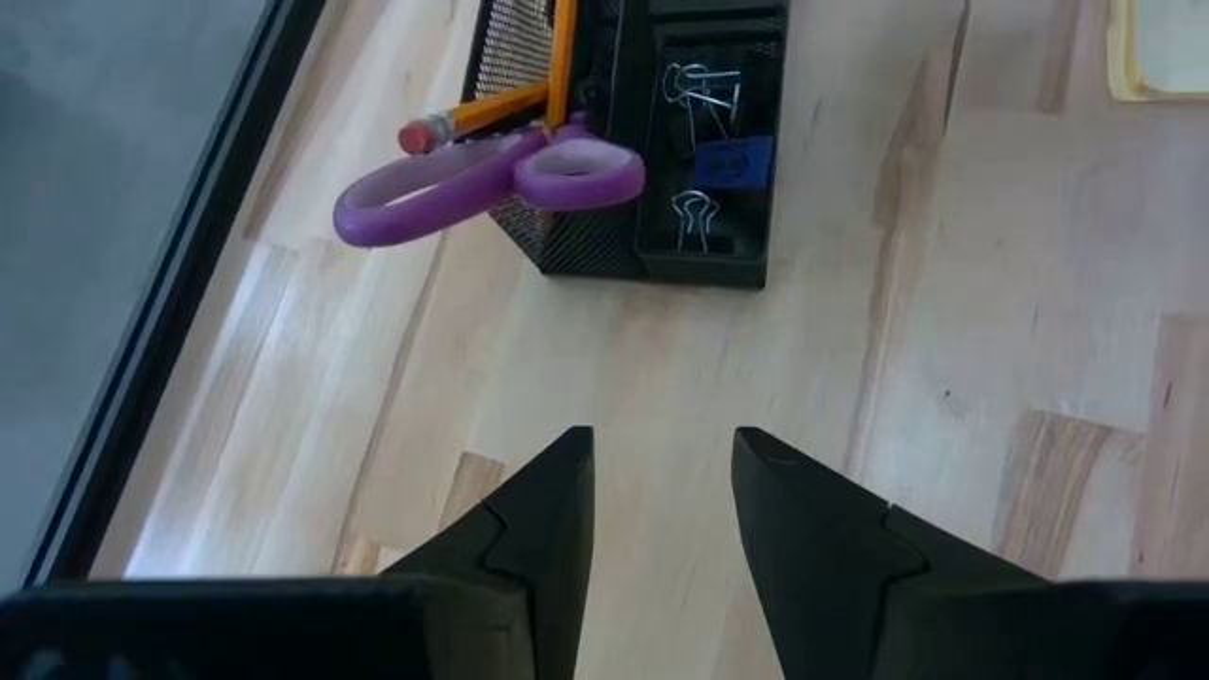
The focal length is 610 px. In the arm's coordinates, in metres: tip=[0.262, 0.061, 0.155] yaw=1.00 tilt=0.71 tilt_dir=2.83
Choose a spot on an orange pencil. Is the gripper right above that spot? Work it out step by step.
Orange pencil: at (497, 110)
Where the gripper would land: (717, 507)
Offset right in the picture: about -0.064 m
Offset up in the picture: about 0.129 m
Picture right, in the arm's axes = (cos(yaw), sin(yaw)) = (cos(1.00), sin(1.00)) = (0.540, 0.841)
Picture up, in the arm's axes = (-sin(yaw), cos(yaw)) = (-0.841, 0.540)
Move = offset right * picture right + offset up * picture up = -0.064 * (0.540, 0.841) + 0.129 * (-0.841, 0.540) = (-0.143, 0.016) m
Goal = tip + move = (0.262, 0.061) + (-0.143, 0.016) = (0.119, 0.077) m
Distance to move = sqrt((-0.143)^2 + 0.016^2) = 0.144 m
Lined up (within 0.02 m)? 0.144 >= 0.02, so no
